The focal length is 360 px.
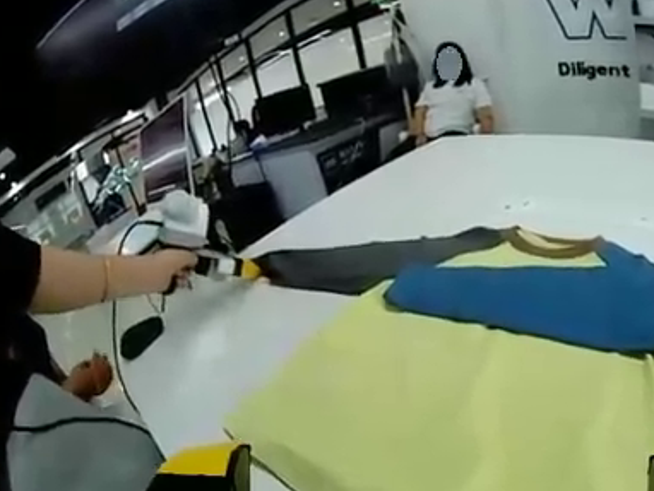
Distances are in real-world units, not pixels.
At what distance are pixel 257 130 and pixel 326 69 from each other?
161.3 cm

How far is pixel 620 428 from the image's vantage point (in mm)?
163

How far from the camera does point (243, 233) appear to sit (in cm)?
283.7

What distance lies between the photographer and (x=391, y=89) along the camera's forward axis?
8.534 ft

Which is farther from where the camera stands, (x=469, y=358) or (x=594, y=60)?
(x=594, y=60)

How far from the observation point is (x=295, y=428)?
0.29 m

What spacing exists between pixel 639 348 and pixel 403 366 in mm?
213

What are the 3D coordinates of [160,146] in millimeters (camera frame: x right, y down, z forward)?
(-425, -247, 808)

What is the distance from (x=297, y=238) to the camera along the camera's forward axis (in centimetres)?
71.1

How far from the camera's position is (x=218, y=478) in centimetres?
8.4

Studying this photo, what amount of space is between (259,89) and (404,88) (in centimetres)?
302.5

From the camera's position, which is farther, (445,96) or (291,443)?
(445,96)

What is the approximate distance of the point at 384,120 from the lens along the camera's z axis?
249.0 centimetres

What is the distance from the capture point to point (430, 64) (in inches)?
90.66

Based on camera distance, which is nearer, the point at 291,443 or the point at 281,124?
the point at 291,443

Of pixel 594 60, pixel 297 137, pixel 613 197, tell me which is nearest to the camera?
pixel 613 197

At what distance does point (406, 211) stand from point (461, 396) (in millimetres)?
442

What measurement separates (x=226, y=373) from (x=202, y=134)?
653.6 cm

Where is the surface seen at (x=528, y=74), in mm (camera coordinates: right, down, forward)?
(1345, -1316, 2136)

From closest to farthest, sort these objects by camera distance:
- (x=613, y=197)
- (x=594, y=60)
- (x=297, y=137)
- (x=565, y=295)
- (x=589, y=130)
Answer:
(x=565, y=295), (x=613, y=197), (x=594, y=60), (x=589, y=130), (x=297, y=137)

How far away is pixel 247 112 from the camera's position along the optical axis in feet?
17.04

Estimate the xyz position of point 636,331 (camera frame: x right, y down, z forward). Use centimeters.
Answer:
(26.2, 6.9, 22.1)

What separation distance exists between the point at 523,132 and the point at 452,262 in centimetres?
247.0
